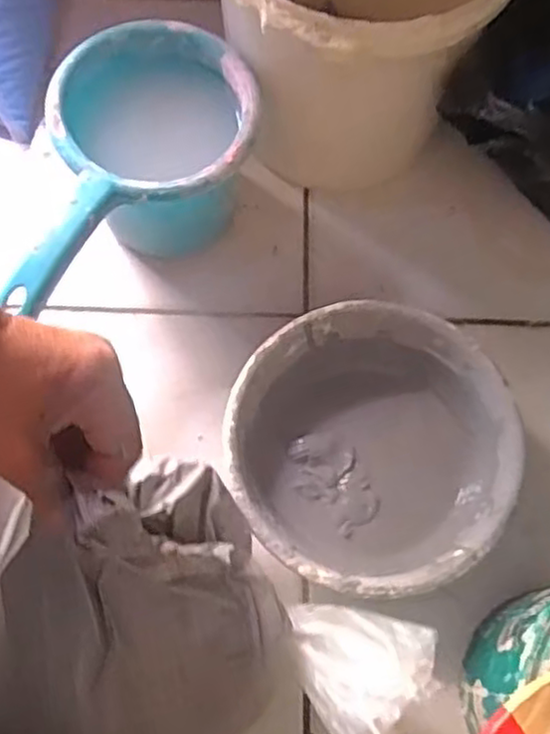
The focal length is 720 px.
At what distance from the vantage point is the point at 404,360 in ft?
1.785

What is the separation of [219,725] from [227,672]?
1.33 inches

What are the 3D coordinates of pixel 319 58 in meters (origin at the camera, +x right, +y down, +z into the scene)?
(0.027, -0.190, 0.451)

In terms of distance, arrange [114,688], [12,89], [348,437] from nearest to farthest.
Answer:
[114,688]
[348,437]
[12,89]

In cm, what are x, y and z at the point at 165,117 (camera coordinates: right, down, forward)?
(-7.9, -17.8, 52.2)

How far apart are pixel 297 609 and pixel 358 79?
343mm

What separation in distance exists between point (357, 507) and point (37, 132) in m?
0.410

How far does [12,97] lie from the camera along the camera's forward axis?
60.7 centimetres

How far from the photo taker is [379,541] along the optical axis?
0.507 m

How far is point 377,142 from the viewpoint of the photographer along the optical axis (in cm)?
56.6

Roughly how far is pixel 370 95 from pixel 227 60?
0.106m

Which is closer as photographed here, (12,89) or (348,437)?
(348,437)

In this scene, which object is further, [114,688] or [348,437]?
[348,437]

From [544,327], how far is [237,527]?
1.016 ft

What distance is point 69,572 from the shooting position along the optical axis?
1.174 ft

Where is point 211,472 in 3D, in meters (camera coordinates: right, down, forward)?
(-0.040, 0.066, 0.440)

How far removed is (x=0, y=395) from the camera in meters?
0.280

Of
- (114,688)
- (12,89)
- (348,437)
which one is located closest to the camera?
(114,688)

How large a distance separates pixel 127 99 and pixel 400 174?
0.760 feet

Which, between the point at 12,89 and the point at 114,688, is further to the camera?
the point at 12,89

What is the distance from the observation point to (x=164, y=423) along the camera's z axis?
0.544m

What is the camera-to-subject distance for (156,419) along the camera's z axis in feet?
1.790

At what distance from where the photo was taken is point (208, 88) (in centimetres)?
52.3
